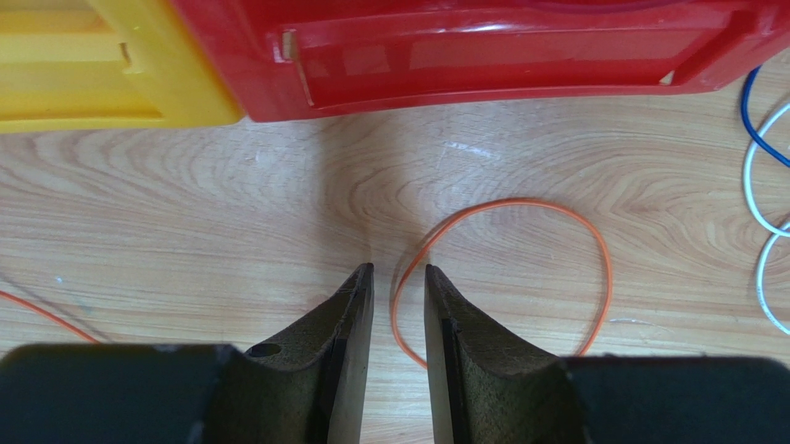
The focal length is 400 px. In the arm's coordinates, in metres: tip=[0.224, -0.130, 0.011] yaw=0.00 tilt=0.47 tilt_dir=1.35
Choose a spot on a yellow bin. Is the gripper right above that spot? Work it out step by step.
Yellow bin: at (105, 68)
Where the gripper would land: (397, 268)
Error right in the image ≈ -0.061 m
Error up in the image ≈ 0.075 m
Image right, in the arm's axes = (cos(yaw), sin(yaw)) = (cos(0.00), sin(0.00)) = (1.000, 0.000)
Image up, in the arm's axes = (-sin(yaw), cos(yaw)) = (0.000, 1.000)
Move = error right * image right + error up * image up = -0.061 * (1.000, 0.000) + 0.075 * (0.000, 1.000) = (-0.061, 0.075) m
New position = tip + move = (0.224, -0.130) + (-0.061, 0.075) = (0.163, -0.055) m
Distance to move = sqrt((-0.061)^2 + 0.075^2) = 0.097 m
Lined up (within 0.02 m)? 0.097 >= 0.02, so no
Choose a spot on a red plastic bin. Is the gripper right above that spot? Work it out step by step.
Red plastic bin: at (330, 57)
Where the gripper would land: (397, 268)
Error right in the image ≈ -0.018 m
Error up in the image ≈ 0.077 m
Image right, in the arm's axes = (cos(yaw), sin(yaw)) = (cos(0.00), sin(0.00)) = (1.000, 0.000)
Image up, in the arm's axes = (-sin(yaw), cos(yaw)) = (0.000, 1.000)
Move = error right * image right + error up * image up = -0.018 * (1.000, 0.000) + 0.077 * (0.000, 1.000) = (-0.018, 0.077) m
New position = tip + move = (0.224, -0.130) + (-0.018, 0.077) = (0.206, -0.053) m
Distance to move = sqrt((-0.018)^2 + 0.077^2) = 0.079 m
Lined up (within 0.02 m)? 0.079 >= 0.02, so no
